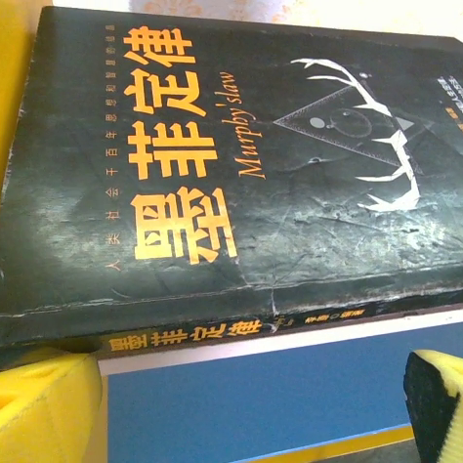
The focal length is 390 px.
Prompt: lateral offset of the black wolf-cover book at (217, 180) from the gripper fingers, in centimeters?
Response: 1.0 left

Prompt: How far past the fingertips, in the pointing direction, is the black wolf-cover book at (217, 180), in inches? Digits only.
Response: 1.7

